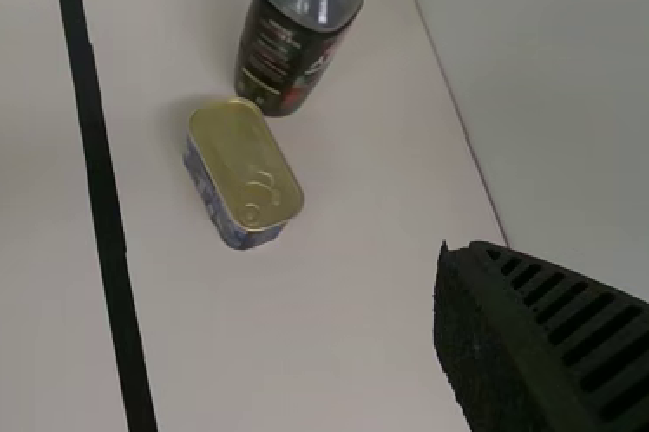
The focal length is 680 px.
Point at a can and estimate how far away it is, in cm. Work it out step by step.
Position in the image: (249, 189)
Edge pixels: (200, 192), (280, 152)
Apparent size = sqrt((280 - 200)^2 + (192 - 152)^2) = 89 px
Real size: about 6.4 cm
Depth = focal length * real size / apparent size = 680 * 6.4 / 89 = 48.9 cm
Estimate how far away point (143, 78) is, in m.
0.538
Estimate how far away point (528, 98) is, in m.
0.515
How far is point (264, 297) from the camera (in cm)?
48.7
